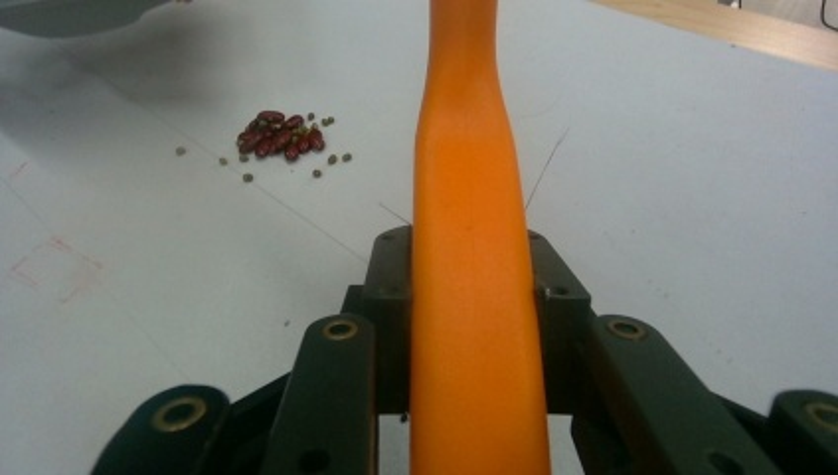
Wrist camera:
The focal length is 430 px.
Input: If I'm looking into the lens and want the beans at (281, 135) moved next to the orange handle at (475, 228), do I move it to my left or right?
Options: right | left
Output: left
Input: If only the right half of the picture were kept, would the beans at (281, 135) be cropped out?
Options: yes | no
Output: yes
